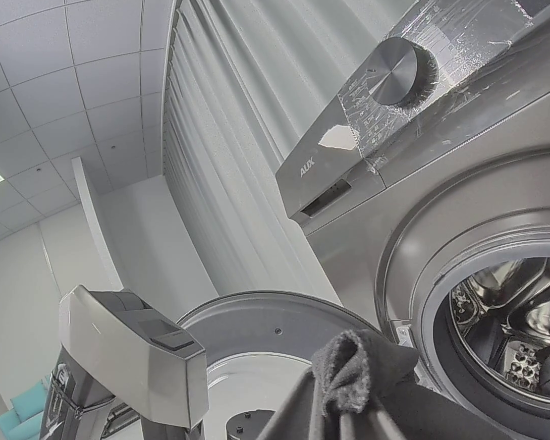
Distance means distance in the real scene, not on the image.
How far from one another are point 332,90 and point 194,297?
3854 millimetres

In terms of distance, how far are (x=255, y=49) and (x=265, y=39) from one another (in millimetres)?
98

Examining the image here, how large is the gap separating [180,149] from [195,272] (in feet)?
6.551

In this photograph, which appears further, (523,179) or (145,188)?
(145,188)

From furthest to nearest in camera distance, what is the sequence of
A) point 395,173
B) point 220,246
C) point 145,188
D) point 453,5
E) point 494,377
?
point 145,188
point 220,246
point 494,377
point 395,173
point 453,5

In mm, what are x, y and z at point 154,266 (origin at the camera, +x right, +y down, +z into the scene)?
(-1917, 704, 4012)

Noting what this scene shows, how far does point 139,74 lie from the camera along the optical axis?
2.460 metres

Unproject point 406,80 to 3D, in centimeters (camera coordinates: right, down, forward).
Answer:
(10.3, -11.6, 18.1)

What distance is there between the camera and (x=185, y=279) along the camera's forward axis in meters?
4.091

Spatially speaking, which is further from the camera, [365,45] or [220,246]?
[220,246]

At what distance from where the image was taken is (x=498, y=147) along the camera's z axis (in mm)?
150

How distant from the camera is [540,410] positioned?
20.0cm

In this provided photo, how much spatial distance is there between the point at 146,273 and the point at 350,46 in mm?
4133

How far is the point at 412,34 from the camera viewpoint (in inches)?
6.93

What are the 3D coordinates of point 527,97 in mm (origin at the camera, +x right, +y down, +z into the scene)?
(167, -89, 118)

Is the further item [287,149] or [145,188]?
[145,188]

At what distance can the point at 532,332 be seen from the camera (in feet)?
1.244

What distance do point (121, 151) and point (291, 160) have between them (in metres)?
3.888

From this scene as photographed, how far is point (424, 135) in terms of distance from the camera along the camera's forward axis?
0.659 feet

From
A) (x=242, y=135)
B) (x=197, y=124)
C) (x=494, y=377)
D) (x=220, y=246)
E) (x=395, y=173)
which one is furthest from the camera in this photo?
(x=220, y=246)

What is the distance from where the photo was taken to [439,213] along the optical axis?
8.94 inches

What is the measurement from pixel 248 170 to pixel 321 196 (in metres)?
1.387

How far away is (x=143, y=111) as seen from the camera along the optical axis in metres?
3.005
